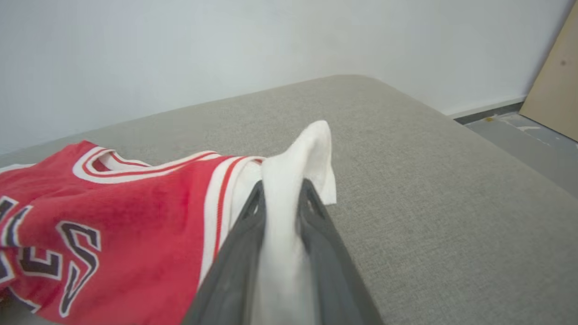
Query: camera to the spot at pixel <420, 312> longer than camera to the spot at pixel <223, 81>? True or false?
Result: false
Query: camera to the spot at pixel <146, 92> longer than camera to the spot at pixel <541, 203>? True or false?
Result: true
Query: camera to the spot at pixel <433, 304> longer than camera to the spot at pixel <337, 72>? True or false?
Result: false
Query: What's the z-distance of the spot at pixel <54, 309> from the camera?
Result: I'd estimate 13.8 centimeters.
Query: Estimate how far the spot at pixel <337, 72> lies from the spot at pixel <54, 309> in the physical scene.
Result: Around 66.6 centimeters.
